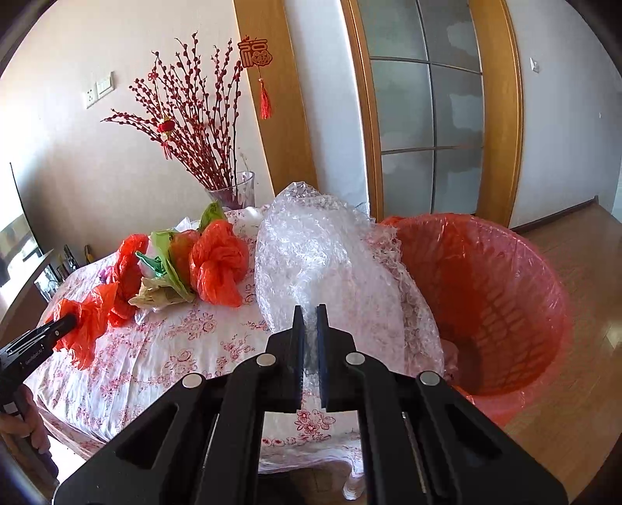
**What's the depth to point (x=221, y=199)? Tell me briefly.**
Looks like 556 mm.

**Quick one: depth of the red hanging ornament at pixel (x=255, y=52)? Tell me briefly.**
Estimated at 336 mm.

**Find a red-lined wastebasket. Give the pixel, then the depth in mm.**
(x=505, y=295), 277 mm

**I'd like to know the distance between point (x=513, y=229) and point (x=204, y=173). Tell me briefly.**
The distance is about 1838 mm.

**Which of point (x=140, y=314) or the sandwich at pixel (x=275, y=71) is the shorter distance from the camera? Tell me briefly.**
I can't spot any sandwich.

